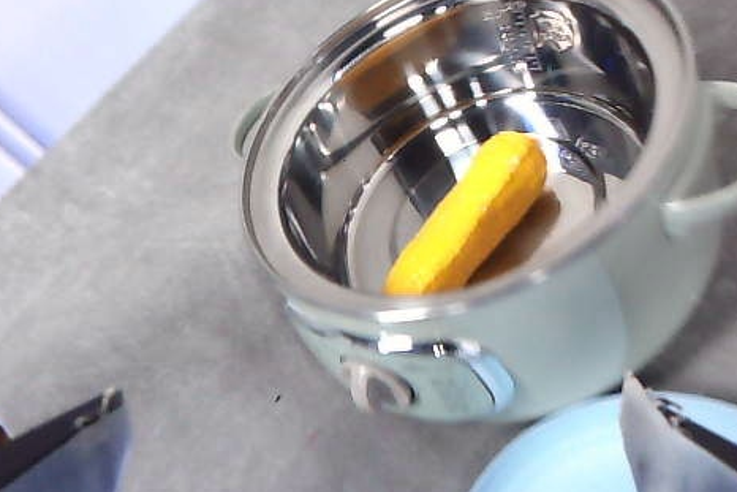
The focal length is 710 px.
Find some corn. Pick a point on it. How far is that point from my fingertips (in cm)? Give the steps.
Where the fingertips would meet: pixel (380, 408), depth ≈ 13.4 cm
Corn: pixel (467, 211), depth ≈ 39.1 cm
Forward = object depth − fingertip depth = 39.1 − 13.4 = 25.7 cm
Right of the fingertips ≈ 4.7 cm
Down from the fingertips ≈ -5.9 cm
Straight-line distance = √(forward² + right² + down²) = √(25.7² + 4.7² + (-5.9)²) = 26.8 cm
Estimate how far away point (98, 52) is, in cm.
134.6
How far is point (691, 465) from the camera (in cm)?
10.8
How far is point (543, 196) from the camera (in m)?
0.430
